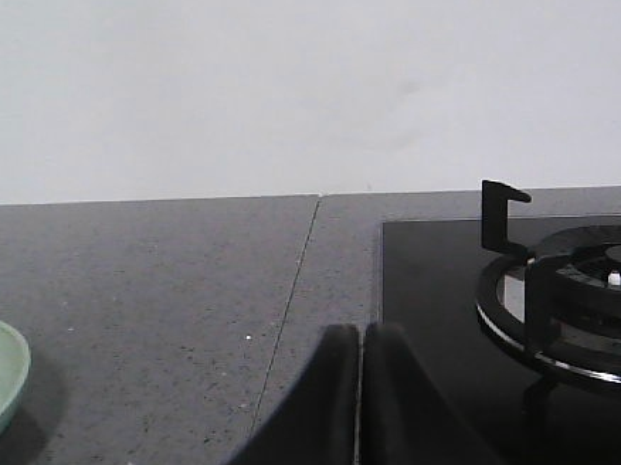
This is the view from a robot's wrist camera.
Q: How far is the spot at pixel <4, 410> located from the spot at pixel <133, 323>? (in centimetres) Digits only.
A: 13.7
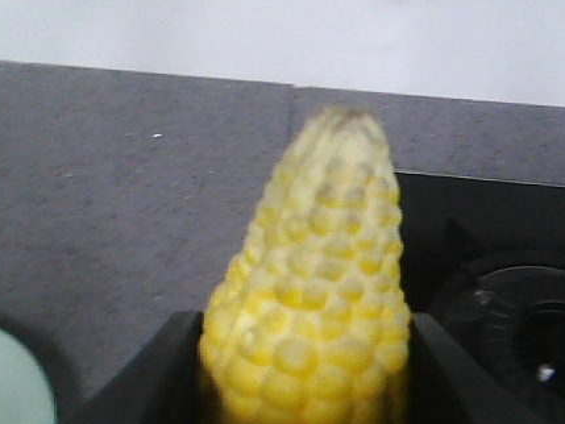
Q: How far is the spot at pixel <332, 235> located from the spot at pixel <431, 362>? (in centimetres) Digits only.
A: 2.4
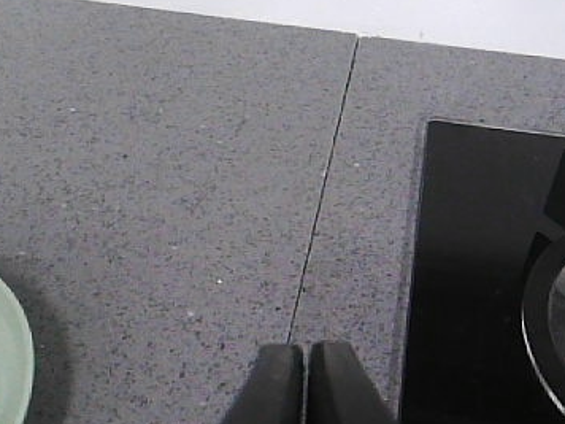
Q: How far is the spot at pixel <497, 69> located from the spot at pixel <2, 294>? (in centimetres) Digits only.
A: 39.3
